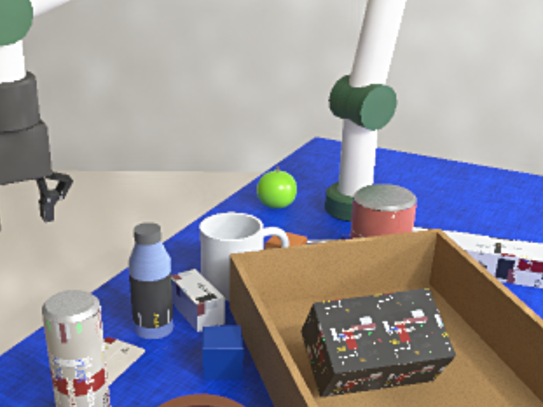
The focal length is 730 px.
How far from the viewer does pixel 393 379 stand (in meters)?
0.74

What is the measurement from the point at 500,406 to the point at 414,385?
0.08 meters

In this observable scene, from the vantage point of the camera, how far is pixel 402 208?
2.953 ft

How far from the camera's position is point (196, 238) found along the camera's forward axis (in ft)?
3.45

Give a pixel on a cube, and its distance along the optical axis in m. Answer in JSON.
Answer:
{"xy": [222, 353], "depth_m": 0.745}

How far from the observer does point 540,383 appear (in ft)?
2.46

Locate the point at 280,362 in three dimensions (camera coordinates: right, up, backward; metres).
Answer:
(0.008, -0.149, -0.688)

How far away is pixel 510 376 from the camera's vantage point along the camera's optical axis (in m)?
0.78

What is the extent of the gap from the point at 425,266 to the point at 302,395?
1.163 feet

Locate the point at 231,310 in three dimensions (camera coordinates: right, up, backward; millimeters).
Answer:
(-48, -128, -879)

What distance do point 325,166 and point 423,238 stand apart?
41.1cm

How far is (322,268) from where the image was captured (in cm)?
89.2

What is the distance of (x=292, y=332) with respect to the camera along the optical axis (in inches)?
33.03

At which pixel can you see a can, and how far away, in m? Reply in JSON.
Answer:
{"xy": [77, 358], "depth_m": 0.637}

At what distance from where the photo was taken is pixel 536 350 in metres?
0.75

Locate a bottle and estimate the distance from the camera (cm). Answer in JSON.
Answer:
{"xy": [151, 283], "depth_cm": 79.1}
